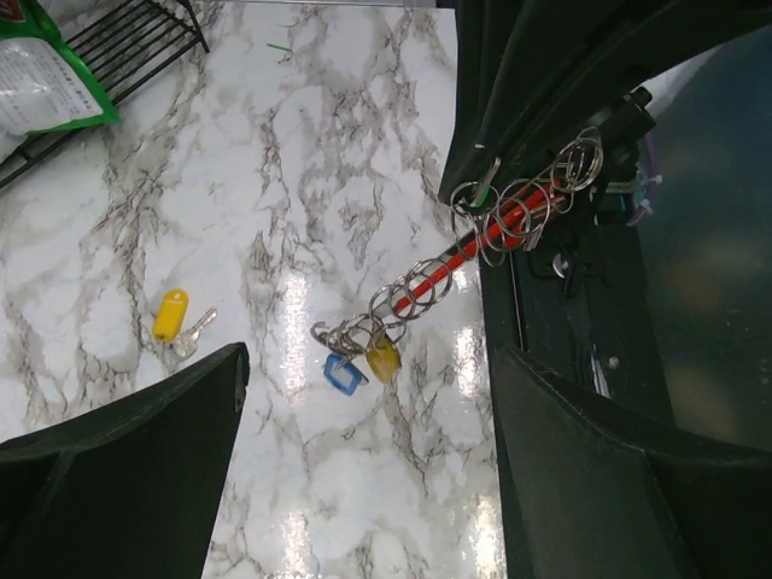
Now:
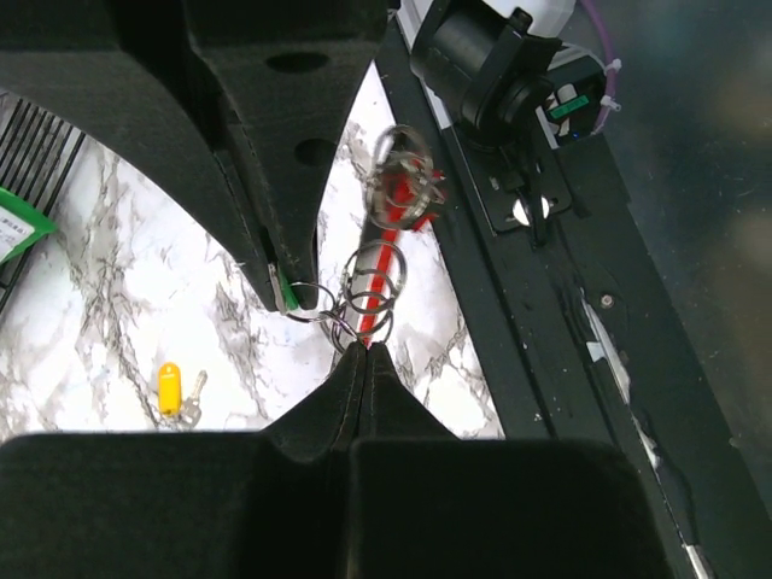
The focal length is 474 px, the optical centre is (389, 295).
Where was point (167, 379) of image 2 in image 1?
[171, 304]
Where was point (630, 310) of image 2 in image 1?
[630, 376]
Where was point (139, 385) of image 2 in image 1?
[137, 301]
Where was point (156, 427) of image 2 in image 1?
[139, 350]
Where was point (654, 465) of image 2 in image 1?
hidden
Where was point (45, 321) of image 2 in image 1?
[55, 207]
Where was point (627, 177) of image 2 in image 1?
[648, 268]
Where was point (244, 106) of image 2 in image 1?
moved
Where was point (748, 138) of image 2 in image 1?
[743, 270]
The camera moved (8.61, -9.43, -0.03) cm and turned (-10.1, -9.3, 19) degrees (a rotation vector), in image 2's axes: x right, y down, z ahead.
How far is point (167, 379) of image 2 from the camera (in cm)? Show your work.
Same point in image 1: (171, 304)
Lens distortion: small
Without the rotation = (171, 304) rotated by (10.1, 9.3, -19) degrees = (258, 278)
Parallax in y = 278 - 379 = -101 px
Pixels from centre = 278 - 295 = -17 px
Depth = (focal length * move down - pixels from centre * move ahead) / parallax = (474 * (-9.43) - (-17) * (-0.03)) / (-101) = (-4469.82 - 0.51) / (-101) = -4470.33 / (-101) = 44.3 cm
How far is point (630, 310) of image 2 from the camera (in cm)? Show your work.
Same point in image 1: (630, 376)
Lens distortion: small
Without the rotation = (630, 376) rotated by (10.1, 9.3, -19) degrees = (736, 192)
Parallax in y = 192 - 310 = -118 px
Pixels from centre = 192 - 295 = -103 px
Depth = (focal length * move down - pixels from centre * move ahead) / parallax = (474 * (-9.43) - (-103) * (-0.03)) / (-118) = (-4469.82 - 3.09) / (-118) = -4472.91 / (-118) = 37.9 cm
